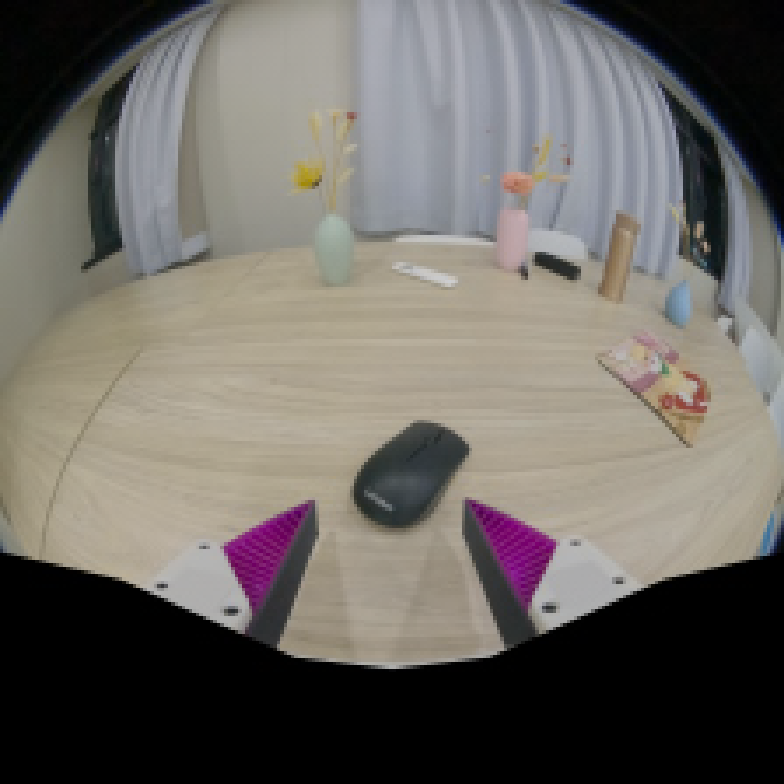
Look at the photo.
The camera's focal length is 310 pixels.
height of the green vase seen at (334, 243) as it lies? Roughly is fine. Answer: 5 inches
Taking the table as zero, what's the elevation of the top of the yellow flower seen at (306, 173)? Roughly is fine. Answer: 9 inches
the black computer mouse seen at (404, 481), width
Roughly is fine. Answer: 2 inches
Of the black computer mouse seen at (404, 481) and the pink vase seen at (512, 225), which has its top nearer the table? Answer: the black computer mouse
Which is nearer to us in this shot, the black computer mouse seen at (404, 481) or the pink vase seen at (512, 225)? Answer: the black computer mouse
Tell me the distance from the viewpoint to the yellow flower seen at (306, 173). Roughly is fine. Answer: 15 inches
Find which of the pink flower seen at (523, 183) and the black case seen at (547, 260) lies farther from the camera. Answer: the black case
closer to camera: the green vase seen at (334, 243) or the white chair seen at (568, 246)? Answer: the green vase
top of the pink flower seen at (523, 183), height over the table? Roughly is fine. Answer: 9 inches
